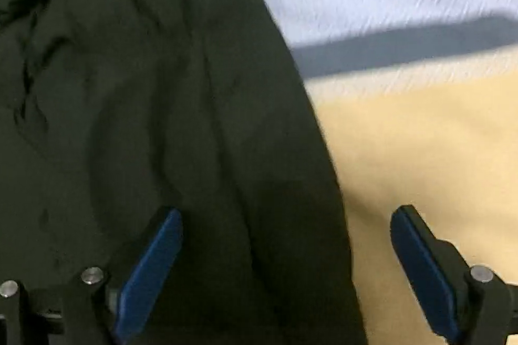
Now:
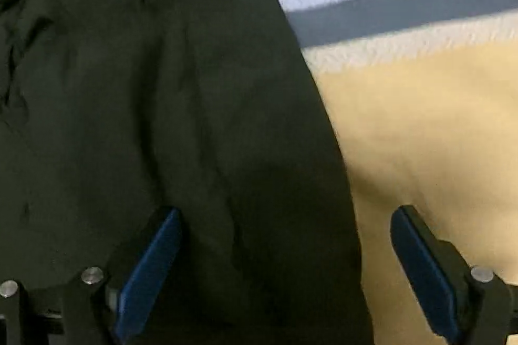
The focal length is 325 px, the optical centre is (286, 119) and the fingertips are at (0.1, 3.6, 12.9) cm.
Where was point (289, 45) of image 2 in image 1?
[291, 76]
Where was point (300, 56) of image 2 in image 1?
[301, 86]
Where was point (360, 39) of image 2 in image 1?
[353, 73]
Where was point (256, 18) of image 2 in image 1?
[263, 49]
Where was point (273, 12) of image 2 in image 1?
[278, 45]
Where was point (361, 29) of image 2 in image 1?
[354, 64]
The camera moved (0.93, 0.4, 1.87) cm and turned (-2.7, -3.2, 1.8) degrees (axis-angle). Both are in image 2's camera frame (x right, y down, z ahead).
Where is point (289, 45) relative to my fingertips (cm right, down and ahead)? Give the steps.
In image 1: (291, 76)
Lens distortion: small
With the camera's turn undone = (291, 76) rotated by (2.7, 3.2, -1.8) degrees = (308, 60)
Parallax in x = 308 - 289 = 19 px
Pixels from centre = 308 - 286 = 22 px
Depth = (focal length * move right - pixels from centre * move ahead) / parallax = (325 * 0.93 - 22 * 1.87) / 19 = (302.25 - 41.14) / 19 = 261.11 / 19 = 13.7 cm
Right of the camera = (x - centre x) * depth / focal length = (289 - 286) * 13.7 / 325 = 0.1 cm
Down from the camera = (y - centre y) * depth / focal length = (45 - 119) * 13.7 / 325 = -3.1 cm
From the fingertips = (right, down, depth) - fingertips = (0.1, -3.1, 13.7) - (0.1, 3.6, 12.9) = (0.0, -6.7, 0.8) cm
Would closing now pinch that exact spot? no
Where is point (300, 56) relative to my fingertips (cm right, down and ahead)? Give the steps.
In image 1: (301, 86)
Lens distortion: small
With the camera's turn undone = (301, 86) rotated by (2.7, 3.2, -1.8) degrees = (318, 70)
Parallax in x = 318 - 300 = 18 px
Pixels from centre = 318 - 286 = 32 px
Depth = (focal length * move right - pixels from centre * move ahead) / parallax = (325 * 0.93 - 32 * 1.87) / 18 = (302.25 - 59.84) / 18 = 242.41 / 18 = 13.5 cm
Right of the camera = (x - centre x) * depth / focal length = (300 - 286) * 13.5 / 325 = 0.6 cm
Down from the camera = (y - centre y) * depth / focal length = (56 - 119) * 13.5 / 325 = -2.6 cm
From the fingertips = (right, down, depth) - fingertips = (0.6, -2.6, 13.5) - (0.1, 3.6, 12.9) = (0.5, -6.2, 0.6) cm
Would closing now pinch that exact spot? no
